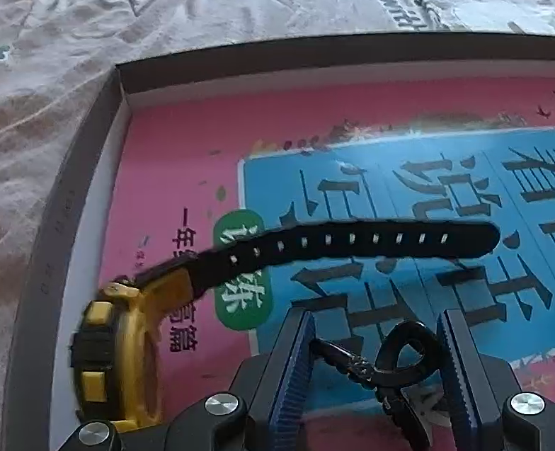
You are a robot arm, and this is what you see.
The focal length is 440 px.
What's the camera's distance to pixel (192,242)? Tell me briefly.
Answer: That's 165 millimeters.
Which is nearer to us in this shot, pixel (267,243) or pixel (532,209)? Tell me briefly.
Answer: Going with pixel (267,243).
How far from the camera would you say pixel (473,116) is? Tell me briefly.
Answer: It's roughly 199 millimeters from the lens.
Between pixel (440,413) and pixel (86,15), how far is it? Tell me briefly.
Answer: Close to 380 millimeters.
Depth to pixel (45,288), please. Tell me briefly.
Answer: Looks like 130 millimeters.
